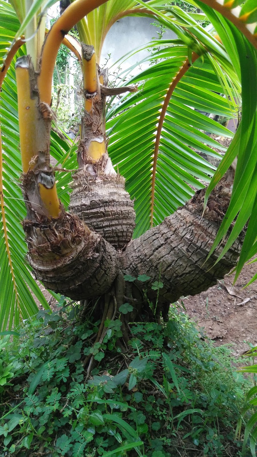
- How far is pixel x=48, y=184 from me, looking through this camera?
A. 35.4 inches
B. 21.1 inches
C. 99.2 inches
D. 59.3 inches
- A
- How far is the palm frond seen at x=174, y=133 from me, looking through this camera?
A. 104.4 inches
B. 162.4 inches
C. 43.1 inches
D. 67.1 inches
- D
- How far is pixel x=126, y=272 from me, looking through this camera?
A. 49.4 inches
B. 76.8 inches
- A
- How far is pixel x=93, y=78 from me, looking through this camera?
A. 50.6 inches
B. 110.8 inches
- A
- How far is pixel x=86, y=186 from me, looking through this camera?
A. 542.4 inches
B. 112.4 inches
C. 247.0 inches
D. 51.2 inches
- D
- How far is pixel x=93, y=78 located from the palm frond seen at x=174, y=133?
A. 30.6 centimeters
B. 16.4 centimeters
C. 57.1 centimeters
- C
